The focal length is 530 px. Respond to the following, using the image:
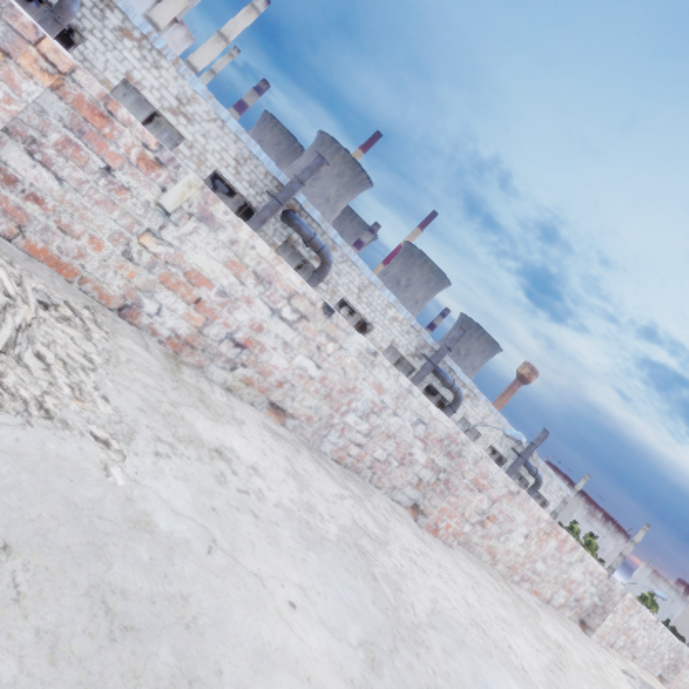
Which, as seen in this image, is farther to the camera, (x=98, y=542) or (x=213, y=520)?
(x=213, y=520)

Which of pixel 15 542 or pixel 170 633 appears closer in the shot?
pixel 15 542

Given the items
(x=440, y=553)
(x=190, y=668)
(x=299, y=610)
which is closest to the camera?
(x=190, y=668)

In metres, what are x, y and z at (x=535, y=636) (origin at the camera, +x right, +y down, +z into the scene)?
(1.64, 2.44, 4.77)

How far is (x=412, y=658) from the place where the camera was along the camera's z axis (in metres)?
2.44

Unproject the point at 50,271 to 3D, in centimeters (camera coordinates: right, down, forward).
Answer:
(-140, -37, 264)

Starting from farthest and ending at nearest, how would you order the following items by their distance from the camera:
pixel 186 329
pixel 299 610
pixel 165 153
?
pixel 186 329 → pixel 165 153 → pixel 299 610

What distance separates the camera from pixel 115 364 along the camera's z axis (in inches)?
94.4

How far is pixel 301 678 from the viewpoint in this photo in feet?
5.61

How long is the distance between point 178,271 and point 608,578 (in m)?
7.18

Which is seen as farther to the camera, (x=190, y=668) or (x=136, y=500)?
(x=136, y=500)

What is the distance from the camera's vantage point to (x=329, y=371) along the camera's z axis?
12.0 feet

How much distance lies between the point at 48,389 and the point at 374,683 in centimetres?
149

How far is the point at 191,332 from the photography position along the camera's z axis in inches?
122

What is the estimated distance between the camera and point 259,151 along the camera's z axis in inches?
849

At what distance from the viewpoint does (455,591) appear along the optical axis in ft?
12.7

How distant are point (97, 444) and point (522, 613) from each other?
461 cm

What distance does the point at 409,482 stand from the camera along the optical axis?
15.0ft

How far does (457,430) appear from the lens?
14.9ft

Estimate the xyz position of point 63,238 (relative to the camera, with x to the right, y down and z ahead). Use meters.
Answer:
(-1.32, -0.52, 2.60)

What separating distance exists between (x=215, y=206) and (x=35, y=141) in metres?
0.83

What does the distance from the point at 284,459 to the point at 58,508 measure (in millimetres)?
1801

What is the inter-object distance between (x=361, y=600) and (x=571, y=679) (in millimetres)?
3141
